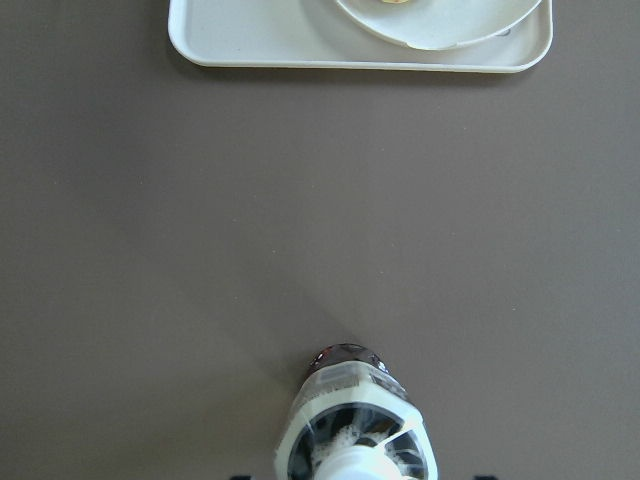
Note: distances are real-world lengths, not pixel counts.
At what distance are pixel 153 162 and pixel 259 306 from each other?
144 mm

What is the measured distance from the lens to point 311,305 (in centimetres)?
35.2

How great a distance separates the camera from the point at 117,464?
340mm

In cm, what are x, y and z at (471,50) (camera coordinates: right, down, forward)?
(12.1, -15.2, 37.3)

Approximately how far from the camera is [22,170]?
372 millimetres

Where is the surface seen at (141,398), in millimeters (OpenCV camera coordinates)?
(-135, 120, 346)

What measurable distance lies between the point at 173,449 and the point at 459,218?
0.28 m

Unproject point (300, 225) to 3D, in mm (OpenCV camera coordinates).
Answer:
(-16, -10, 361)

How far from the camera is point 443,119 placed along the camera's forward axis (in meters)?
0.37

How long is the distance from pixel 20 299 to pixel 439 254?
0.33m

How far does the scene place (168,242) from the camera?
36.2cm

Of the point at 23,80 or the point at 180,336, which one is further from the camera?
the point at 23,80

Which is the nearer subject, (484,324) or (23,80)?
(484,324)

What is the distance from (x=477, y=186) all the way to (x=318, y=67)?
0.521 feet

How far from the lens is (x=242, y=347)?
1.147 feet

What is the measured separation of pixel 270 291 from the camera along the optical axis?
1.164ft

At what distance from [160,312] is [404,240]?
196mm

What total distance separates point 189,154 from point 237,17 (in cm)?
12.2

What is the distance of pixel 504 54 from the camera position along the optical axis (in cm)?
37.3

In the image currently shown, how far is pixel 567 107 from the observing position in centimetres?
36.9

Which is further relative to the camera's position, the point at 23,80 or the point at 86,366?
the point at 23,80
